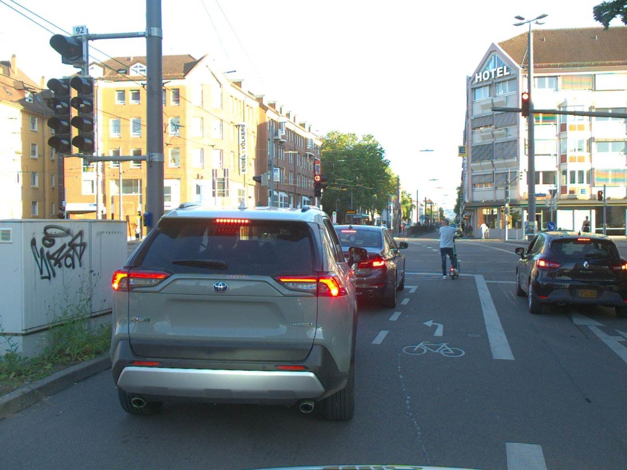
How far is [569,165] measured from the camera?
6263 centimetres

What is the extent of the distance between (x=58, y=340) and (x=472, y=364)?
14.8 feet

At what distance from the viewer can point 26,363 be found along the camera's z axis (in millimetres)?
6187

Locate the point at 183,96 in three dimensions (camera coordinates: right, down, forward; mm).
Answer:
(-14306, -14439, 70054)

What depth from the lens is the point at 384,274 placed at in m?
10.9

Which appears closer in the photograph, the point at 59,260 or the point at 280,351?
the point at 280,351

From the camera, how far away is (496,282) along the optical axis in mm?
16853

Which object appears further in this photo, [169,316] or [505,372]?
[505,372]

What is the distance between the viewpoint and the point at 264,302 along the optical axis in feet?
14.0

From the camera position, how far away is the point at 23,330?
6.33 meters

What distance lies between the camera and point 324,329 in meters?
4.28

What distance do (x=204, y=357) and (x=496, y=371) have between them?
12.4 ft

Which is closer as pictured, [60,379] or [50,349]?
[60,379]

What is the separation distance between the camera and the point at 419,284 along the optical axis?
16.0 m

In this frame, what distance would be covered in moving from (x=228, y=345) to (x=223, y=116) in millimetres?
70123

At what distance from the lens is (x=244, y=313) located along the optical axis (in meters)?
4.24

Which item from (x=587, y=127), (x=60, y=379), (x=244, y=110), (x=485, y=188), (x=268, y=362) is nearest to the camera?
(x=268, y=362)

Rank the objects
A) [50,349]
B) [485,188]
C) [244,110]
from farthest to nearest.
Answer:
[244,110]
[485,188]
[50,349]

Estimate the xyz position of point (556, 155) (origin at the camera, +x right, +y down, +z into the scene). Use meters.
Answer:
(24.71, -7.73, 63.37)

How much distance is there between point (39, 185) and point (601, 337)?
262ft

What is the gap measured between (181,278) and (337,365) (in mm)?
1213

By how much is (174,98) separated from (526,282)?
206 feet

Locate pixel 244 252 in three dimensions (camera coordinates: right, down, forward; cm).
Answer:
(-46, 11, 423)
